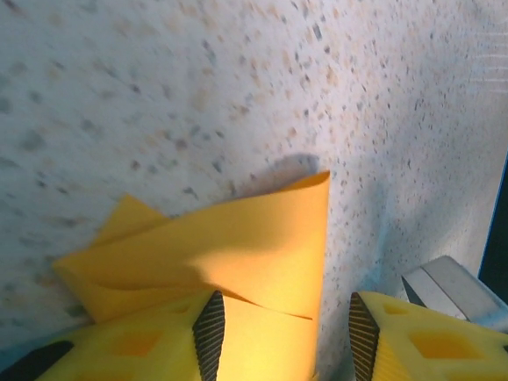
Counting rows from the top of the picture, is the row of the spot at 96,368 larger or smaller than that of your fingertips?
Larger
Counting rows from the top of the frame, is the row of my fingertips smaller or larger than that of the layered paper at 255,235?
Larger
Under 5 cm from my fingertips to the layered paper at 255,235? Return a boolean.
True
